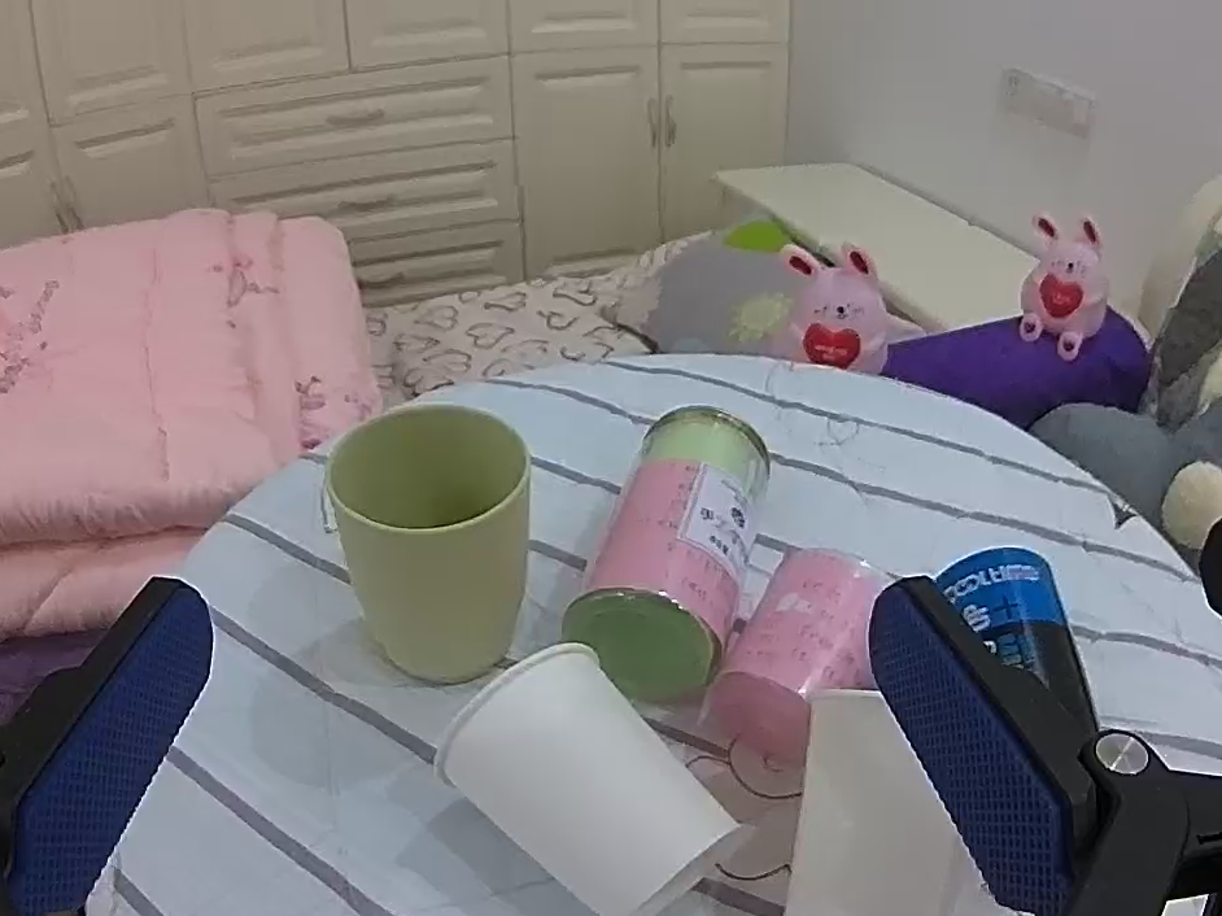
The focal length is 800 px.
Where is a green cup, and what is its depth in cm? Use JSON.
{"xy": [432, 539], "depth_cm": 27.0}
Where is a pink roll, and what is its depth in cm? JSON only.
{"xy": [794, 648], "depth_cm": 26.7}
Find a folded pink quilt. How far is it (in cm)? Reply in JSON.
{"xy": [33, 409], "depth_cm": 82.5}
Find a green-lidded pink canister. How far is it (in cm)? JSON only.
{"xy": [675, 553], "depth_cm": 30.3}
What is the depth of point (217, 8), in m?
1.673
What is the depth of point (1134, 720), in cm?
25.0
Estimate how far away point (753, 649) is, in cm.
27.3
